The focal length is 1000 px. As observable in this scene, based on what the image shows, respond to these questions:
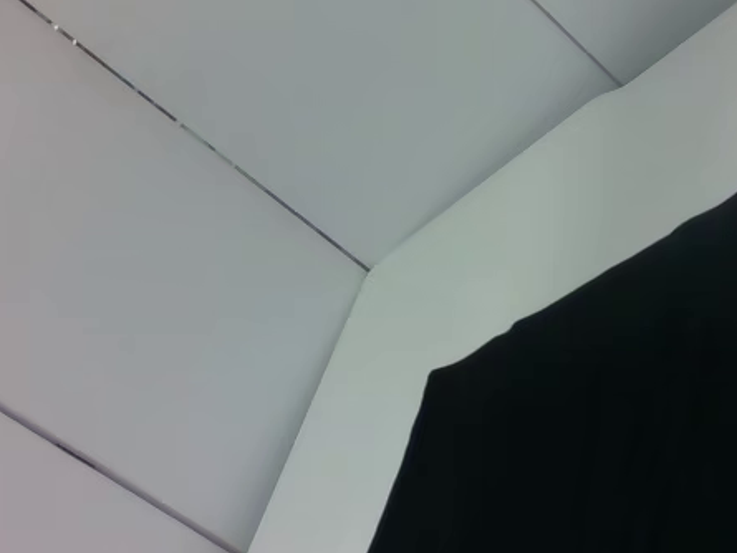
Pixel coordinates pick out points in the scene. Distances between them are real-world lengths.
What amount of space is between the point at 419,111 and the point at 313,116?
0.13 m

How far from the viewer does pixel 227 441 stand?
1115mm

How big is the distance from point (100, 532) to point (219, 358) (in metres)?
0.24

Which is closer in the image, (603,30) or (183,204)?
(603,30)

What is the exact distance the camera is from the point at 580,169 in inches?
36.45

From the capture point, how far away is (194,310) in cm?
115.3

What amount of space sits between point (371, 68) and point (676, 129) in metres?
0.38

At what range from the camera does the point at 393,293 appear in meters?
1.16

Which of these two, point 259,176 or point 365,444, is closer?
point 365,444

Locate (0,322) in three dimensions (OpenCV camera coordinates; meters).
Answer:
(-0.366, 0.046, 1.024)

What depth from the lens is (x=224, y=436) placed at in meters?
1.12

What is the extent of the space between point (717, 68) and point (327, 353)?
1.962 feet

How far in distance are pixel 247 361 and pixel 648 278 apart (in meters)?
0.59

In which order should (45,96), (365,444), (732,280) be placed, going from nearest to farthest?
(732,280) → (365,444) → (45,96)

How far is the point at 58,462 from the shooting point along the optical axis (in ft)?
3.30

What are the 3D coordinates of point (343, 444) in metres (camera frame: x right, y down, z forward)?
(-0.025, 0.167, 0.993)

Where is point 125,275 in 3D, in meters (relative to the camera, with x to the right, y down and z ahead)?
(-0.267, -0.001, 1.120)

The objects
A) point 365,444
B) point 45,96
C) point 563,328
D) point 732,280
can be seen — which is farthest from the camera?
point 45,96

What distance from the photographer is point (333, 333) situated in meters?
1.25

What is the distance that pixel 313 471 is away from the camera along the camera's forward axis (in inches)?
40.12

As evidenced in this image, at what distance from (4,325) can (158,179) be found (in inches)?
10.10

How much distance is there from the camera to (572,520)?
0.59 metres
